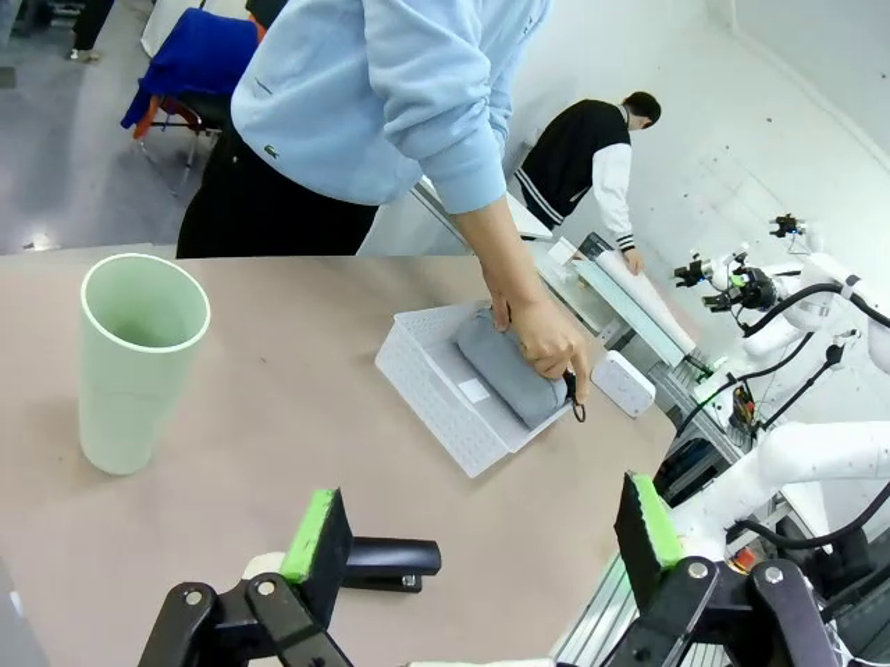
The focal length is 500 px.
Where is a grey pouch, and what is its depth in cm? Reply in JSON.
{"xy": [502, 375], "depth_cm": 73.3}
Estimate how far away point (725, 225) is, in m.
2.675
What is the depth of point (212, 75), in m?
2.061
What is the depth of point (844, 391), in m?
2.436
